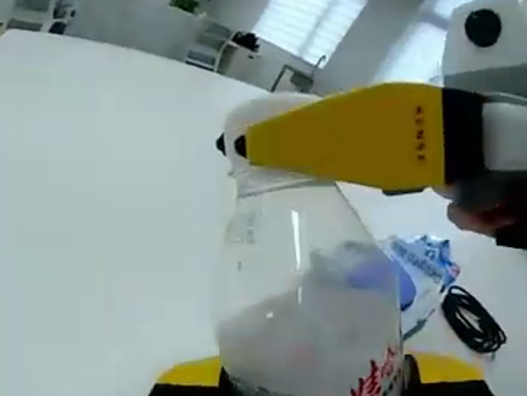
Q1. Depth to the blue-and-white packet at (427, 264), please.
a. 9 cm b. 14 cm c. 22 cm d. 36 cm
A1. d

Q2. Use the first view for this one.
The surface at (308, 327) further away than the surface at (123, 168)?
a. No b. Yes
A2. a

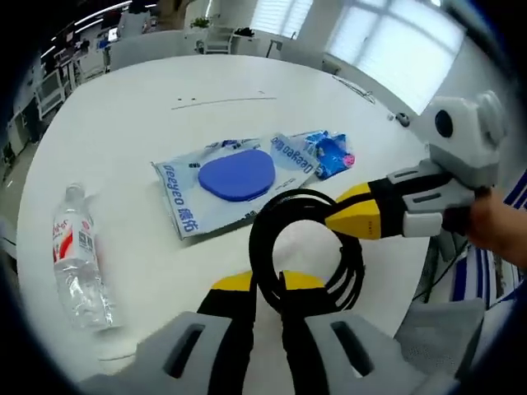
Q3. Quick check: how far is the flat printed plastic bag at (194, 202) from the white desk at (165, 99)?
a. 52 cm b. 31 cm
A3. b

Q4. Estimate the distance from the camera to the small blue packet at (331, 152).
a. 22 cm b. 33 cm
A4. b

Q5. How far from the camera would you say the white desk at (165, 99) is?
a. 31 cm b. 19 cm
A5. a

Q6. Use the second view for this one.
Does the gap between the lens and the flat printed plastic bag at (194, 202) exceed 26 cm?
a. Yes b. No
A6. b

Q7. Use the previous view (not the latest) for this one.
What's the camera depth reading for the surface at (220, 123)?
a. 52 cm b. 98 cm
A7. a

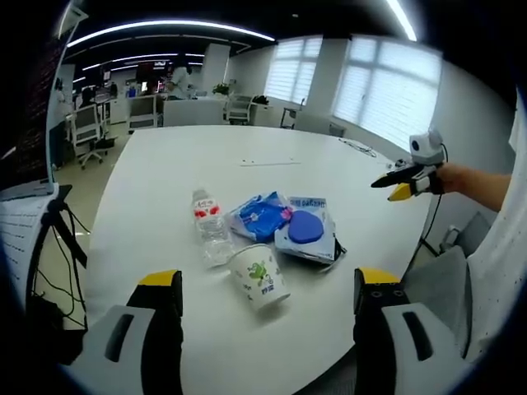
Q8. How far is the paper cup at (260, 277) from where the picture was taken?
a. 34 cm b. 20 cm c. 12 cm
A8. b

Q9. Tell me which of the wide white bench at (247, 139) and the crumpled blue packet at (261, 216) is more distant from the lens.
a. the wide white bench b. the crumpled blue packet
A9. a

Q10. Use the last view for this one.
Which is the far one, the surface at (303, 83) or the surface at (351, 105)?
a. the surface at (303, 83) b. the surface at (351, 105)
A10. a

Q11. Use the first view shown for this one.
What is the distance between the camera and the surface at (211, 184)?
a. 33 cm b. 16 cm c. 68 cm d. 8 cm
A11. a

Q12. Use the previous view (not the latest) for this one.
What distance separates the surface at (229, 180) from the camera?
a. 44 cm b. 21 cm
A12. b

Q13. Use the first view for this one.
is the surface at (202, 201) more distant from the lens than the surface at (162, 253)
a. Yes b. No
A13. a

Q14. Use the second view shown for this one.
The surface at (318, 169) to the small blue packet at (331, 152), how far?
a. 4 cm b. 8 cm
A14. b

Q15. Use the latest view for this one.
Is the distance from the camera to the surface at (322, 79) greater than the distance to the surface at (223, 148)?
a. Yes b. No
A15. a

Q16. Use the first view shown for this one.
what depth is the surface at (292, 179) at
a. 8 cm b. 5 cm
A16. a

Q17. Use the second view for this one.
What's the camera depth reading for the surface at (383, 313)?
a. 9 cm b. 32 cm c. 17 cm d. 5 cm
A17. c

